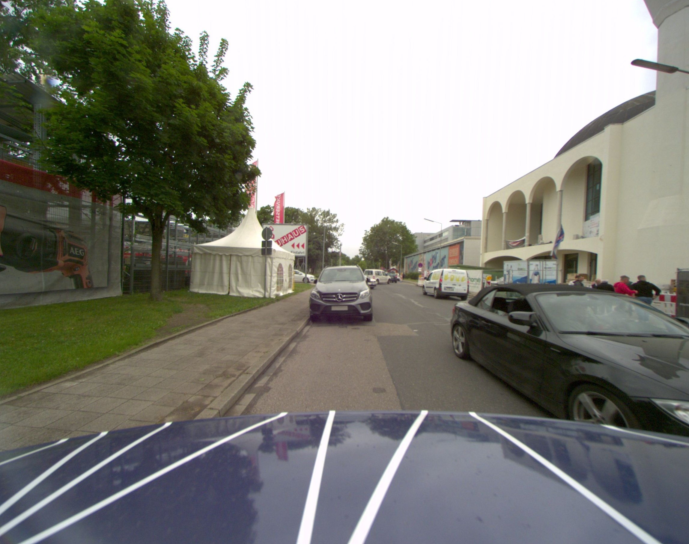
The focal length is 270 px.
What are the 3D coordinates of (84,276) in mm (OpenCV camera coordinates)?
(-8565, 165, 8559)

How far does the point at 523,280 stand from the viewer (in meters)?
18.0

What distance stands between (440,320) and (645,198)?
17.7m

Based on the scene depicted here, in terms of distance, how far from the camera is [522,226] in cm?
3611

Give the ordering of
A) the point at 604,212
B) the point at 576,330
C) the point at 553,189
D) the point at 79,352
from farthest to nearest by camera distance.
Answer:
the point at 553,189
the point at 604,212
the point at 79,352
the point at 576,330

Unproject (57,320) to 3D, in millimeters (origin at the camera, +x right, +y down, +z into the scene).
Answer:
(-6919, 1167, 6217)

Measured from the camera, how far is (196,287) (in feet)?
42.0

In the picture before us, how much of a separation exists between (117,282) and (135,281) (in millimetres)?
1012

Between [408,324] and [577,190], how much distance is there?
82.3 ft

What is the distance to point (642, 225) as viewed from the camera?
54.8 ft

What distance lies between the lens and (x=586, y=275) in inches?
882

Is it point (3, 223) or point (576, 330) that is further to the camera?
point (3, 223)

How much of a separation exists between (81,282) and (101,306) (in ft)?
3.74

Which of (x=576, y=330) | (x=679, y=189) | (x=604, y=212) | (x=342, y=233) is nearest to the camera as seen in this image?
(x=576, y=330)

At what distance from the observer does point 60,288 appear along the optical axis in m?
7.85

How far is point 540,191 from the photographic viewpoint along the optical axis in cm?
3072

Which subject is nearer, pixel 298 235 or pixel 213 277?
pixel 213 277

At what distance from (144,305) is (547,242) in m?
32.6

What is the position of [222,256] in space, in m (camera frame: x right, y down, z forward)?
(-5.84, -0.70, 12.68)

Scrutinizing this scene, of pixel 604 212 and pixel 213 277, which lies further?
pixel 604 212

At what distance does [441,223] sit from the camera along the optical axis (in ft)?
122

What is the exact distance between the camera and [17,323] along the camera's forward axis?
19.3ft

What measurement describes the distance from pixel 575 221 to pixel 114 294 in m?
32.0
